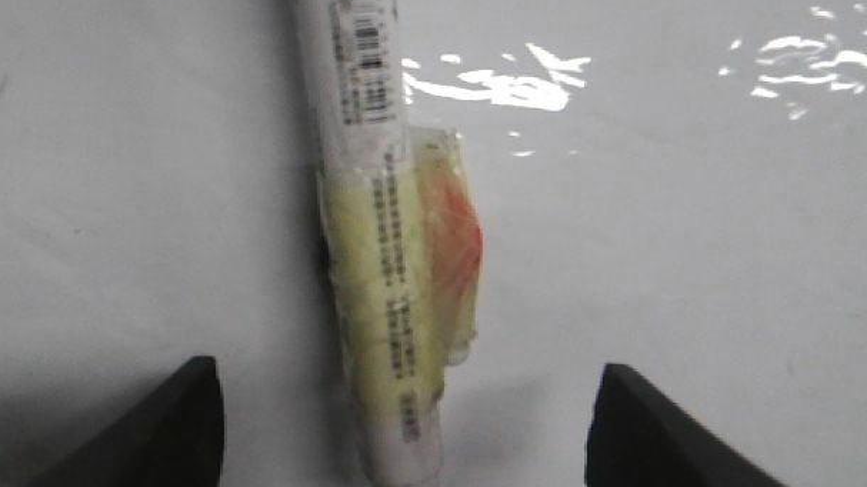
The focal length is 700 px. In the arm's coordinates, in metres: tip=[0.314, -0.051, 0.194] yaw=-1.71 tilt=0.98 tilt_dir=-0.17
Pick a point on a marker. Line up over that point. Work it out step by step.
Marker: at (396, 356)
Where the gripper would land: (404, 427)
Offset right in the picture: about -0.002 m
Offset up in the picture: about 0.009 m
Picture right, in the arm's axes = (cos(yaw), sin(yaw)) = (cos(-1.71), sin(-1.71)) = (-0.139, -0.990)
Picture up, in the arm's axes = (-sin(yaw), cos(yaw)) = (0.990, -0.139)
Move = offset right * picture right + offset up * picture up = -0.002 * (-0.139, -0.990) + 0.009 * (0.990, -0.139) = (0.009, 0.001) m
New position = tip + move = (0.314, -0.051) + (0.009, 0.001) = (0.323, -0.050) m
Distance to move = sqrt(0.009^2 + 0.001^2) = 0.009 m
Lined up before the move (within 0.02 m)? 0.009 < 0.02, so yes
